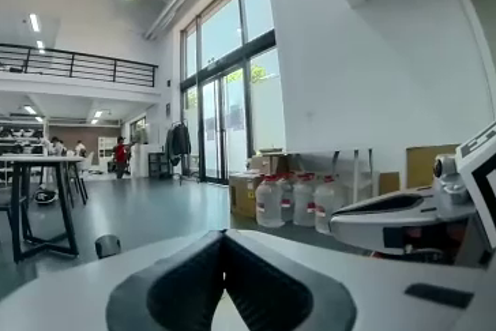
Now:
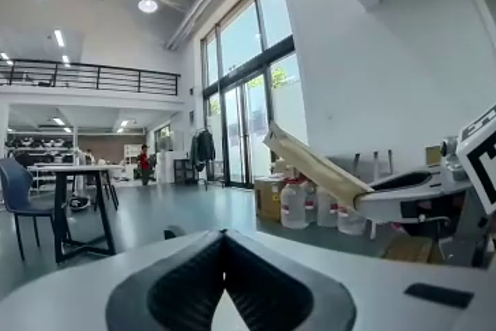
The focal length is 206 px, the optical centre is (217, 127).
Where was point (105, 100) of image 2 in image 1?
[79, 89]
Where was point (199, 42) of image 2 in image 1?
[179, 33]
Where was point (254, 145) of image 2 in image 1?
[230, 139]
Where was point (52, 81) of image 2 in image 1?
[24, 67]
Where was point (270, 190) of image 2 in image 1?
[245, 186]
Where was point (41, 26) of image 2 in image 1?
[16, 9]
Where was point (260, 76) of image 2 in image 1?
[240, 71]
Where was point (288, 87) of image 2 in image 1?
[267, 83]
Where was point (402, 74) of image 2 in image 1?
[385, 73]
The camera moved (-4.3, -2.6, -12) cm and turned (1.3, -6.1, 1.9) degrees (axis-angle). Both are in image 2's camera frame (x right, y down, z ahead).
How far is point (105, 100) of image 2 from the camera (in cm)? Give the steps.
Match in image 1: (79, 89)
Lens distortion: too large to triangulate
Depth ~ 535.9 cm
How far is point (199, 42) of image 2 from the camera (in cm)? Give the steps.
Match in image 1: (179, 33)
Lens distortion: too large to triangulate
Depth ~ 592.1 cm
